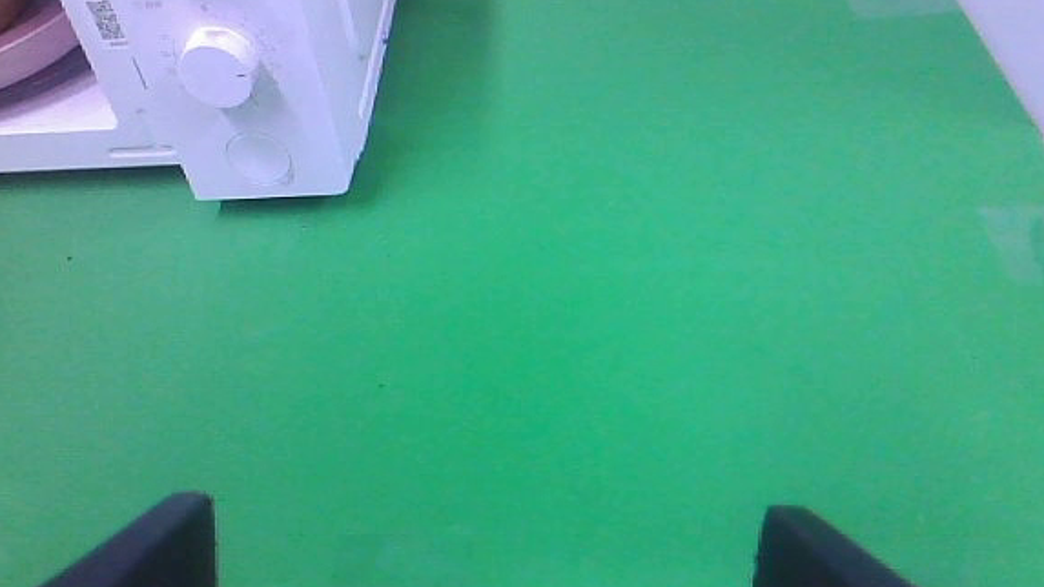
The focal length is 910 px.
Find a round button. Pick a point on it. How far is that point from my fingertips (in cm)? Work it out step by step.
Where the fingertips would meet: at (494, 562), depth ≈ 12.0 cm
Round button: at (219, 66), depth ≈ 44.2 cm
Forward = object depth - fingertip depth = 44.2 - 12.0 = 32.2 cm
Right of the fingertips ≈ -13.2 cm
Down from the fingertips ≈ -15.6 cm
Distance = √(forward² + right² + down²) = √(32.2² + (-13.2)² + (-15.6)²) = 38.1 cm
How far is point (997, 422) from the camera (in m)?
0.414
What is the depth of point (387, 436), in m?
0.435
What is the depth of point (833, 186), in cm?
52.1
